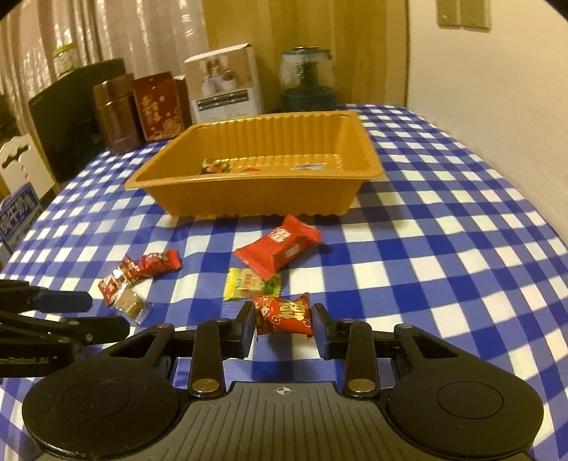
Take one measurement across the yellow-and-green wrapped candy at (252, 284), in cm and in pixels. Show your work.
Actual size ≈ 4.9 cm
Endpoints: (225, 284), (281, 284)
Size in the image = 281 - 225 = 56 px
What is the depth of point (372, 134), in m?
0.459
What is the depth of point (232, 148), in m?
0.414
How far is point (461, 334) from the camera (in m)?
0.161
